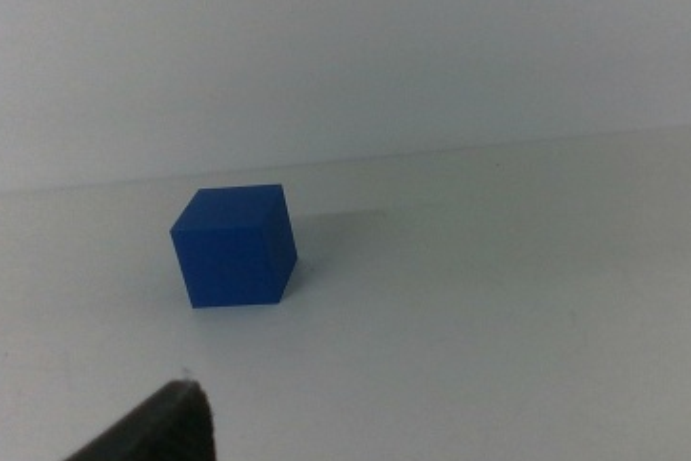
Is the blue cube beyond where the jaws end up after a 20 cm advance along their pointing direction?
yep
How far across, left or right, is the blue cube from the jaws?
11.4 cm left, more or less.
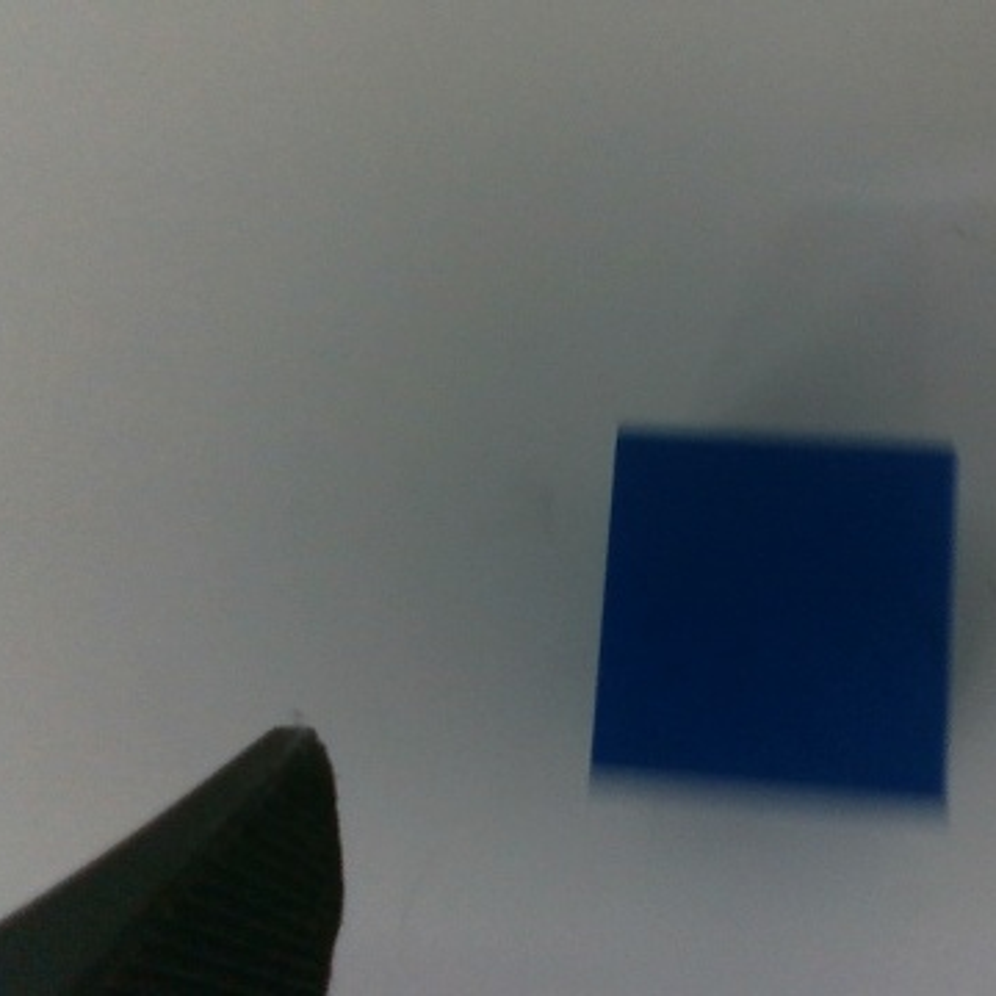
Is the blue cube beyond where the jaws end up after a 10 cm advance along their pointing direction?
nope
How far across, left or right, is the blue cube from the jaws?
1.1 cm right, more or less.
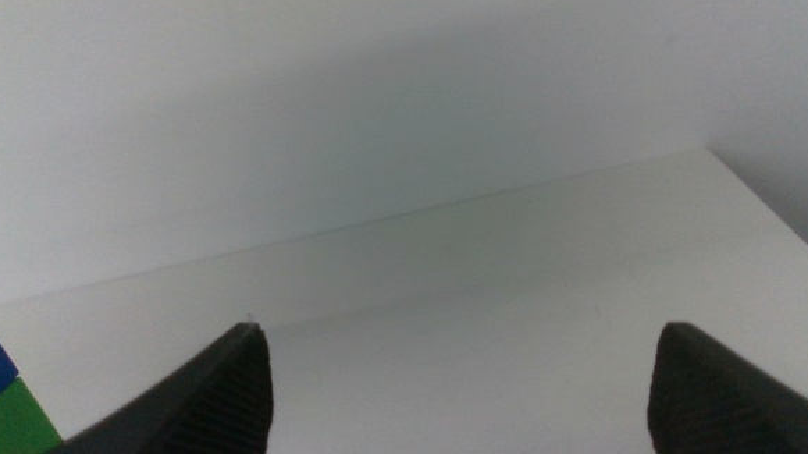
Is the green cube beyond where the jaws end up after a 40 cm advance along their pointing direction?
nope
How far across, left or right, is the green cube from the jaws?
22.4 cm left, more or less.
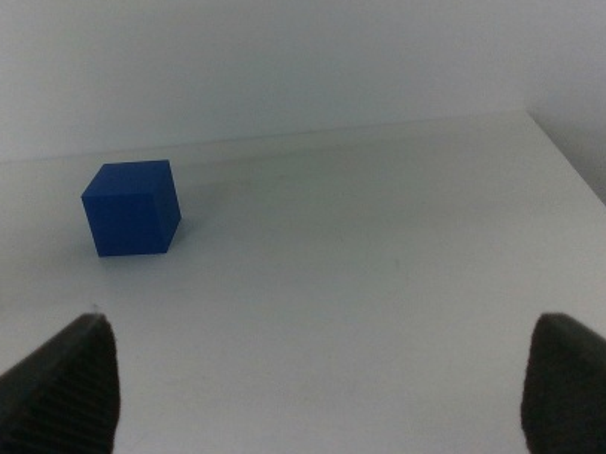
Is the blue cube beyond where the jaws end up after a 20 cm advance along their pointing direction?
yep
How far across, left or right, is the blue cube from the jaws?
11.6 cm left, more or less.
